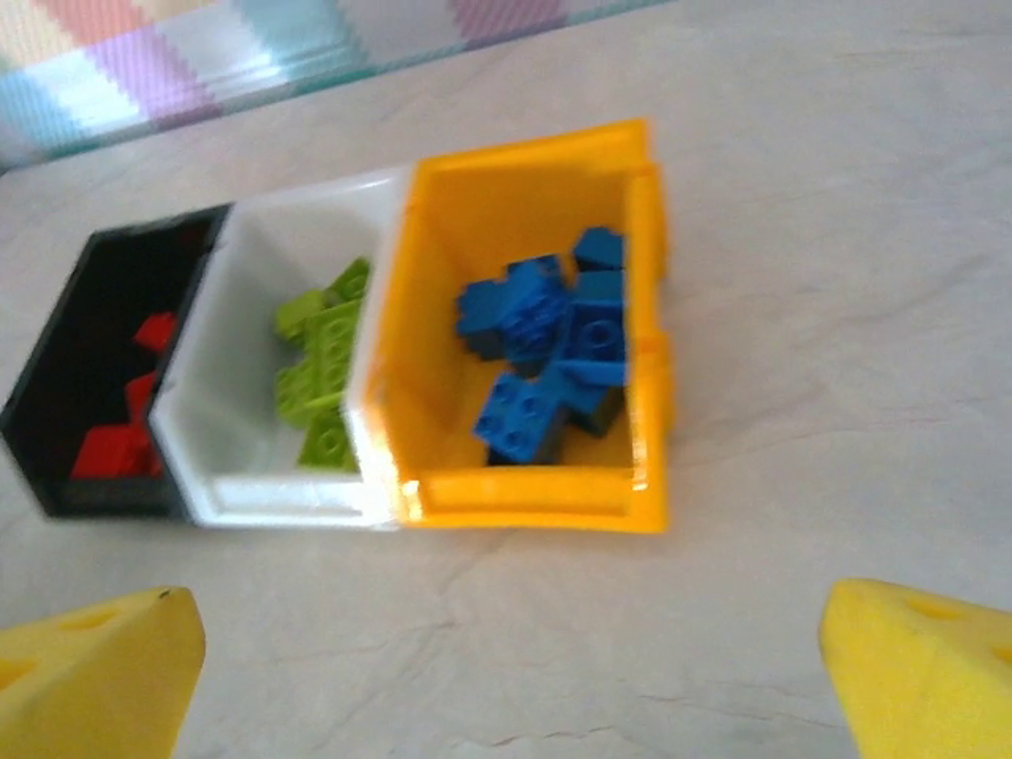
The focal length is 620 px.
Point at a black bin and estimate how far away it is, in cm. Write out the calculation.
Position in the image: (40, 427)
Endpoints: (83, 517), (129, 228)
Span in the image = √((129 − 83)² + (517 − 228)²) = 293 px
True span ≈ 17.9 cm
Distance = focal length × true span ÷ span in the image = 620 × 17.9 ÷ 293 = 37.9 cm
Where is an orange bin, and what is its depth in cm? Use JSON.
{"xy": [522, 506], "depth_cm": 26.4}
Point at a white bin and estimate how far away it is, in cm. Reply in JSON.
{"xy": [269, 506], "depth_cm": 30.8}
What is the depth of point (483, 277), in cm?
36.1
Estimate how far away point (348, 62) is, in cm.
54.5
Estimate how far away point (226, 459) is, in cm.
33.4
